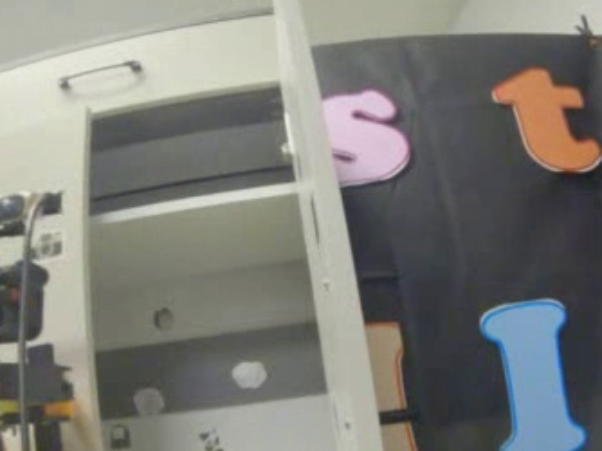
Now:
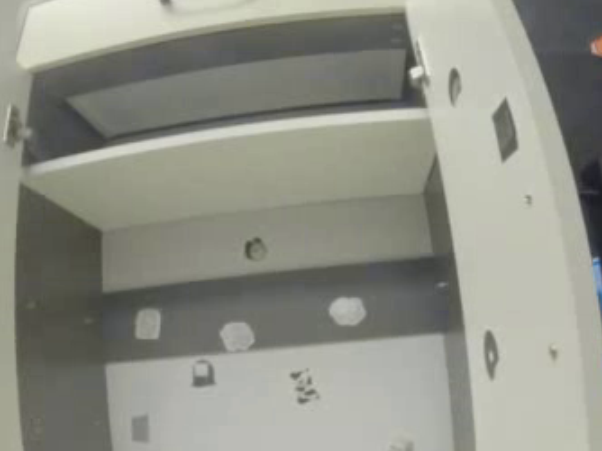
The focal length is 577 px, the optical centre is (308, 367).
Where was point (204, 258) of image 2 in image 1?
[117, 329]
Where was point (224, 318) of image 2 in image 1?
[137, 384]
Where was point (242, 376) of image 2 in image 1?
[155, 437]
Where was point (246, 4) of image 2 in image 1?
[136, 86]
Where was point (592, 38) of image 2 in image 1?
[493, 86]
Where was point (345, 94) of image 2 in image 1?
[231, 167]
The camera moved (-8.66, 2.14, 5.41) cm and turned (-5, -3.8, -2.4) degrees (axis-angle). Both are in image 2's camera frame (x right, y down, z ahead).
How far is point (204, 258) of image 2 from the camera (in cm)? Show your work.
Same point in image 1: (117, 329)
Lens distortion: too large to triangulate
Depth by eye ≈ 84.7 cm
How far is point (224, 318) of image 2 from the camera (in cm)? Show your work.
Same point in image 1: (137, 384)
Lens distortion: too large to triangulate
Depth by eye ≈ 84.5 cm
